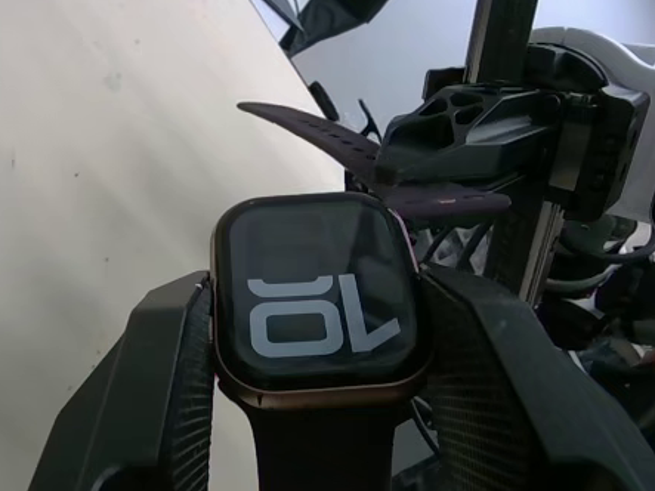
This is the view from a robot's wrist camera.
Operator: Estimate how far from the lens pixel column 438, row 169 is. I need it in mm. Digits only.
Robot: 122
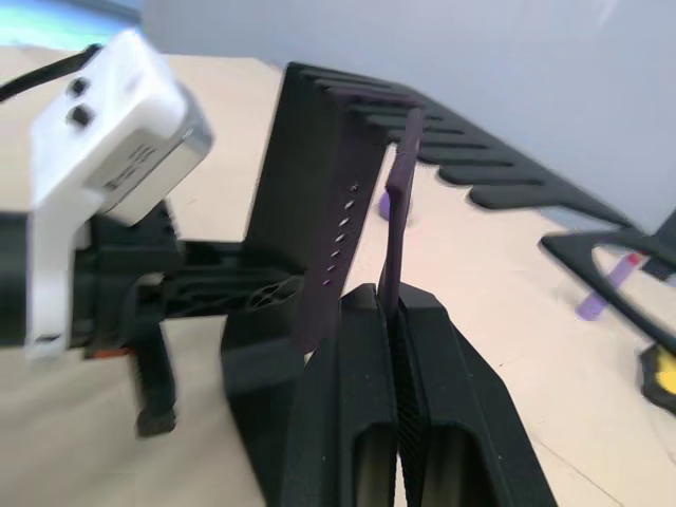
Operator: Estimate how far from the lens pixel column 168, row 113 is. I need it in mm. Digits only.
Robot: 105
